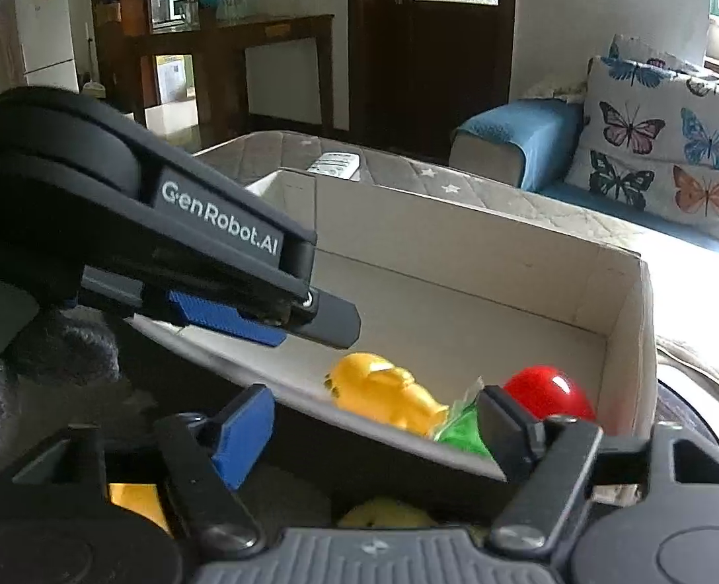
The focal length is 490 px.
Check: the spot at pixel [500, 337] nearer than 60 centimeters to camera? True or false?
True

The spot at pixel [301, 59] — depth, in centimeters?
The camera is 243.1 centimeters from the spot at pixel [301, 59].

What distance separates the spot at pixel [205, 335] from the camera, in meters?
0.306 meters, roughly.

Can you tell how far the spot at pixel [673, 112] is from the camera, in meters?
The spot at pixel [673, 112] sits about 1.170 meters away.

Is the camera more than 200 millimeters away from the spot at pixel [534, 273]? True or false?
True

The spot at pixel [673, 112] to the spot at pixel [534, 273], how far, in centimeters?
roughly 128.7 centimeters

